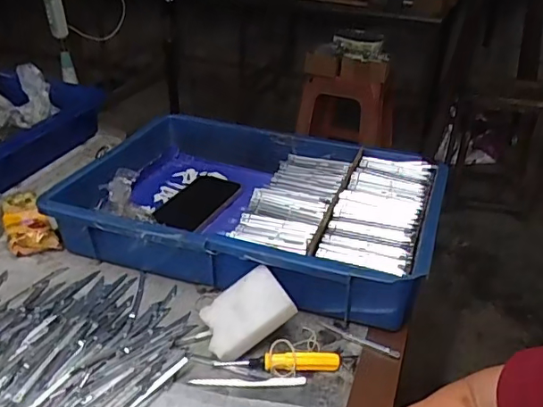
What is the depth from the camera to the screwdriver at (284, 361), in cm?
49.2
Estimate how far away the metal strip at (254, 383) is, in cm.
48.1
